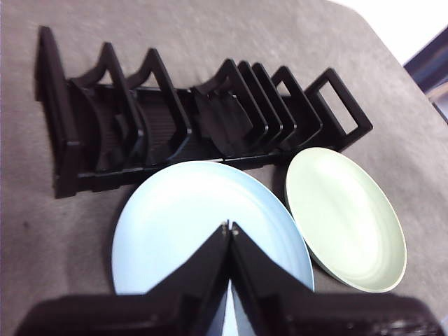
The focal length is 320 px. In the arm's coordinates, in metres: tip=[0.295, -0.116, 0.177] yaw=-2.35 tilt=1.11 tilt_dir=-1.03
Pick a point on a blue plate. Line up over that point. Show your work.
Blue plate: at (202, 224)
Going straight down, the gripper lands at: (133, 326)
Offset right in the picture ≈ 0.052 m
Offset up in the picture ≈ 0.101 m
Picture right, in the arm's axes = (cos(yaw), sin(yaw)) = (cos(-2.35), sin(-2.35)) = (-0.703, -0.711)
Picture up, in the arm's axes = (-sin(yaw), cos(yaw)) = (0.711, -0.703)
Move = offset right × picture right + offset up × picture up = 0.052 × (-0.703, -0.711) + 0.101 × (0.711, -0.703) = (0.035, -0.108) m
Target = tip + move = (0.295, -0.116) + (0.035, -0.108) = (0.330, -0.224) m
Length of the move = √(0.035² + (-0.108)²) = 0.114 m
Lined up before moving (within 0.02 m)? 0.114 ≥ 0.02, so no
